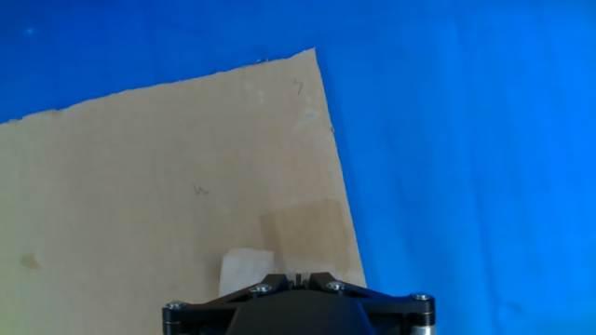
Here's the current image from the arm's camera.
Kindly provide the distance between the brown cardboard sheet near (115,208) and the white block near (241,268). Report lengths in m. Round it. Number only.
0.11
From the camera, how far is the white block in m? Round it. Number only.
0.27
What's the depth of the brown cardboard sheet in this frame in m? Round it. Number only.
0.31
